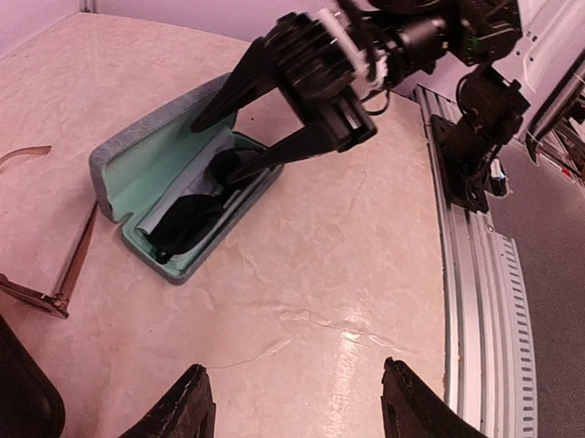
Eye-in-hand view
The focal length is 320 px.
Which has the larger distance to the camera, the spot at (312, 86) or the spot at (208, 292)?
spot at (208, 292)

How far back from the lens is the spot at (530, 274)? Use cm.
33.5

Depth of the spot at (429, 368) from the viewer? Use cm.
23.6

What distance is the spot at (458, 315) from the camera at? Use cm.
27.7

Depth reading at the spot at (40, 360)? Use cm.
16.0

How far does the spot at (560, 185) lie from the point of view of this shot? Use cm.
53.1

How far is the spot at (208, 292) from the spot at (530, 274)? Use cm.
38.4

how far away is the spot at (560, 185) from the spot at (40, 360)
Use cm.
85.9

